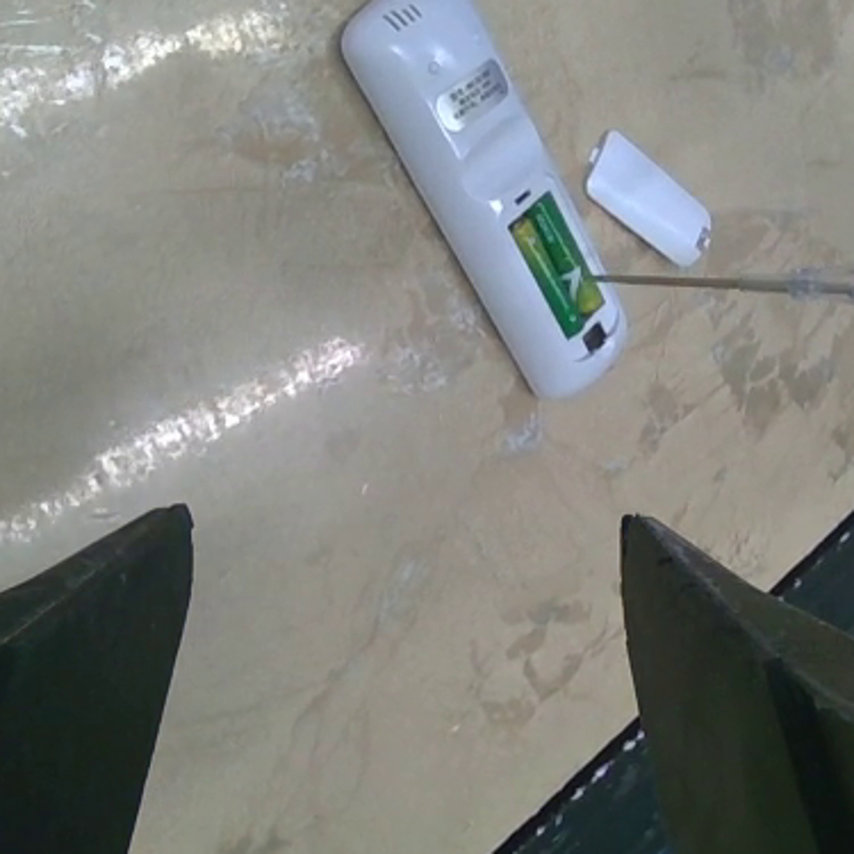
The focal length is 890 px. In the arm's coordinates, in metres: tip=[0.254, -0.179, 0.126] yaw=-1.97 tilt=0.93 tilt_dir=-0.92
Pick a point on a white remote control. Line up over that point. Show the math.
White remote control: pixel (420, 48)
Spot straight below the gripper: (182, 448)
Gap right in the image ≈ 0.062 m
Gap up in the image ≈ 0.112 m
Image right, in the arm's axes = (cos(yaw), sin(yaw)) = (cos(-1.97), sin(-1.97)) = (-0.389, -0.921)
Image up, in the arm's axes = (-sin(yaw), cos(yaw)) = (0.921, -0.389)
Move = gap right × image right + gap up × image up = 0.062 × (-0.389, -0.921) + 0.112 × (0.921, -0.389) = (0.079, -0.101) m
New position = tip + move = (0.254, -0.179) + (0.079, -0.101) = (0.333, -0.280) m
Distance to move = √(0.079² + (-0.101)²) = 0.128 m
Already lined up (within 0.02 m)? 0.128 ≥ 0.02, so no
